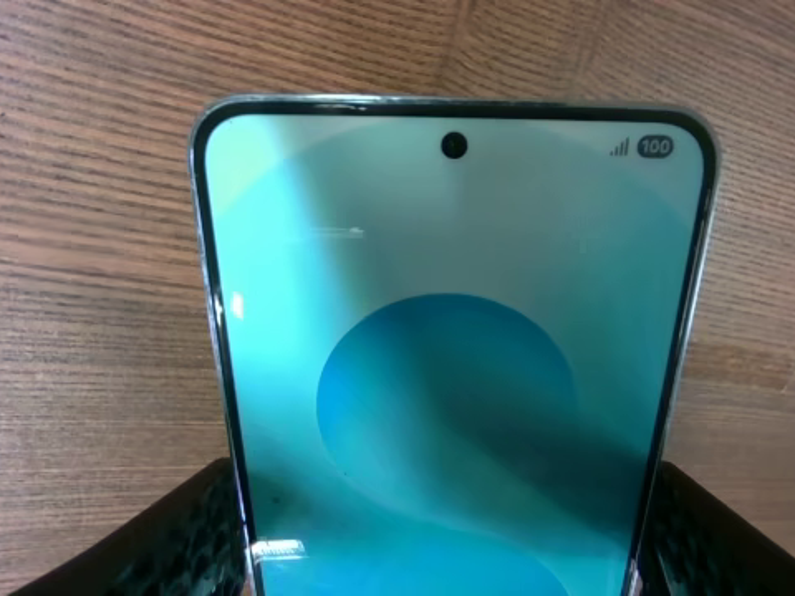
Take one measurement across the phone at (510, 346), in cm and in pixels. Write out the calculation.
Physical size ~ 7.0 cm
Opposite edges: (214, 346), (684, 346)
Apparent size = 684 - 214 = 470 px
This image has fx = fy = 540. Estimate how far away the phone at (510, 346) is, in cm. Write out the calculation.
Depth = focal length * physical size / apparent size = 540 * 7.0 / 470 = 8.0 cm
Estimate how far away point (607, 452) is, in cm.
8.7
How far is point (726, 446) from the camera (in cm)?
23.2
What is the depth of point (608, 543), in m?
0.093
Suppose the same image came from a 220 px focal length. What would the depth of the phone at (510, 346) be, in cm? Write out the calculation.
Depth = focal length * physical size / apparent size = 220 * 7.0 / 470 = 3.3 cm
